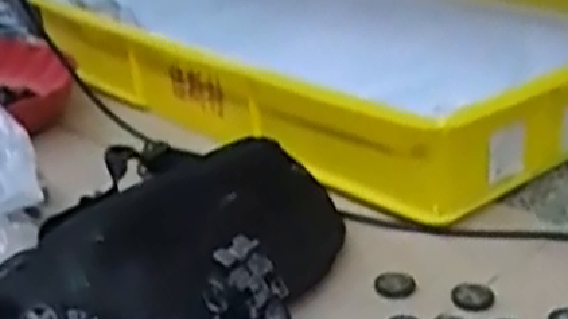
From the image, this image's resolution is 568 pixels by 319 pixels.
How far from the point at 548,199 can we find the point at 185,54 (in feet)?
1.115

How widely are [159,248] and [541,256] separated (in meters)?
0.274

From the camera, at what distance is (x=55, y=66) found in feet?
3.410

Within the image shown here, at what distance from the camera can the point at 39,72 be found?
104.2 cm

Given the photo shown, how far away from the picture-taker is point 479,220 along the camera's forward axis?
73.9 centimetres

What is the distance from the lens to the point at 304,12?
3.967 ft

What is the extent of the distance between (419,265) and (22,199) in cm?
29.4

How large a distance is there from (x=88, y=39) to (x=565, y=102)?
0.474 metres

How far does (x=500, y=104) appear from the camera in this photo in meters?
0.724

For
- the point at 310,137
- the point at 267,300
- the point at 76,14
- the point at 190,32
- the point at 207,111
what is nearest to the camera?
the point at 267,300

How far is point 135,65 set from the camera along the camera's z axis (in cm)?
93.8

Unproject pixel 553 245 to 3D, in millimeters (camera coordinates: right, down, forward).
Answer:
(193, 62, 709)

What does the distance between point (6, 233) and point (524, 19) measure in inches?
21.55

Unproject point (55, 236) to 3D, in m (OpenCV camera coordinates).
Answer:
(-0.146, 0.049, 0.613)

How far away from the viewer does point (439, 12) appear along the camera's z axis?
3.321 feet

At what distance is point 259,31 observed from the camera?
1231 mm

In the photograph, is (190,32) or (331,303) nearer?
(331,303)

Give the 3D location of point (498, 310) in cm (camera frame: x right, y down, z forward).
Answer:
(13.8, 9.7, 63.8)

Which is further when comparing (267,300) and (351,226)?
(351,226)

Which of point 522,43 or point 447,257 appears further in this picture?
point 522,43

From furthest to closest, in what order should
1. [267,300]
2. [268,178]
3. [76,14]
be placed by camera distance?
[76,14]
[268,178]
[267,300]

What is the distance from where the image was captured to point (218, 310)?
587 mm

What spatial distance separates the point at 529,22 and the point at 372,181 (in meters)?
0.295
